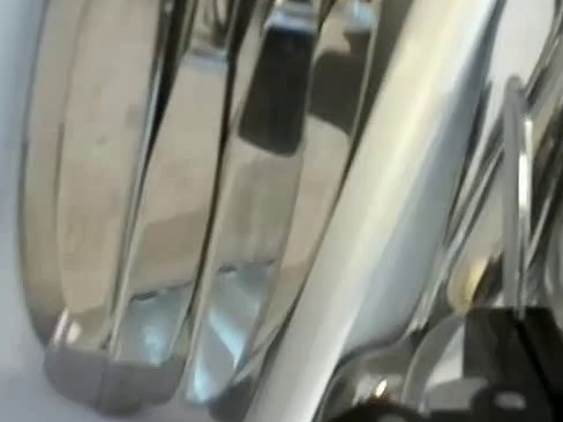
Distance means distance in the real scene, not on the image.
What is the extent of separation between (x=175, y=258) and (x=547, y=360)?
0.100 metres

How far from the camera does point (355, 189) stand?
0.604 feet

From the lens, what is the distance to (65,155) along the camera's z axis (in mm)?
203

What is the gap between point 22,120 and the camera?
0.201 meters

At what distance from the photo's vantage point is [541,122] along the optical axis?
0.610ft

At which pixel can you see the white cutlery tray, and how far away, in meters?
(361, 230), 0.177 meters

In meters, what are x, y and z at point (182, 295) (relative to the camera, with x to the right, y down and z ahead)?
(-0.024, 0.021, 0.212)

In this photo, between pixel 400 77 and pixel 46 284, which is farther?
pixel 46 284

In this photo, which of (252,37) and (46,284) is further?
(46,284)

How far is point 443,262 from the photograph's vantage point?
0.204 m

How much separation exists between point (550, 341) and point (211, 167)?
0.087 m

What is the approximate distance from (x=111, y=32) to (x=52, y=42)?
0.014 m

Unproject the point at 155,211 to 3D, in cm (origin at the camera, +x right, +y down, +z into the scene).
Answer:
(-2.9, 0.0, 20.4)

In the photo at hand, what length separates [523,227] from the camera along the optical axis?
188 millimetres

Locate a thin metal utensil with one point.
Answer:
(516, 183)

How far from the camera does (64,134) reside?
0.201 metres

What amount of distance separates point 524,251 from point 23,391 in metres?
0.132

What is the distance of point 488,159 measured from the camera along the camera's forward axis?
19.1 centimetres

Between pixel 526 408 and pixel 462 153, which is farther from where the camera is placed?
pixel 462 153
